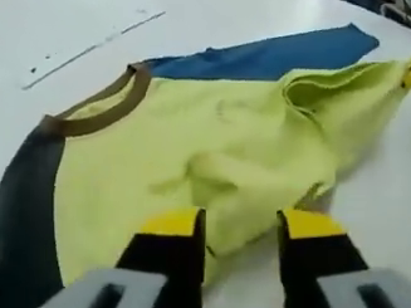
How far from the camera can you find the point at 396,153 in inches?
9.51

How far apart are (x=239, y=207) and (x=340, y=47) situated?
368 millimetres

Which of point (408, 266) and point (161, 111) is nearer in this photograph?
point (408, 266)

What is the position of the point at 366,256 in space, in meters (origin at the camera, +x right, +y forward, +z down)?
(0.123, 0.174, 0.089)

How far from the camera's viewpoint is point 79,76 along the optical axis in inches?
11.82

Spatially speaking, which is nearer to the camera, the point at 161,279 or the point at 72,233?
the point at 161,279

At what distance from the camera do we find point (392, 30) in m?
0.490

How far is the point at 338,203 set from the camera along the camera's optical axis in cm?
20.5

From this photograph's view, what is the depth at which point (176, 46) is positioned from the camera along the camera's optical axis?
35.7 cm

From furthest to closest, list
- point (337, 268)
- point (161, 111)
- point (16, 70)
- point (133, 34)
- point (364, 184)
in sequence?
point (133, 34) > point (16, 70) > point (161, 111) > point (364, 184) > point (337, 268)

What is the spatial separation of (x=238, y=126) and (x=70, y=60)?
0.252 metres

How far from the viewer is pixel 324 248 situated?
8.6cm

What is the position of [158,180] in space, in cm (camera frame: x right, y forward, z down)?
(-3.8, 21.3, 2.2)

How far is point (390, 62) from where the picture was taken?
20.4cm

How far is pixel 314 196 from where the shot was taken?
194 millimetres

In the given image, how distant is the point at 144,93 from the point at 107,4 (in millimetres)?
327

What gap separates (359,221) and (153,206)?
167mm

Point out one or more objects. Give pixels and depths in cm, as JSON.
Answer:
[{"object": "brown collar", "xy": [95, 112], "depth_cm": 25.1}, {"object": "yellow garment", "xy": [214, 144], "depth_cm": 24.1}]
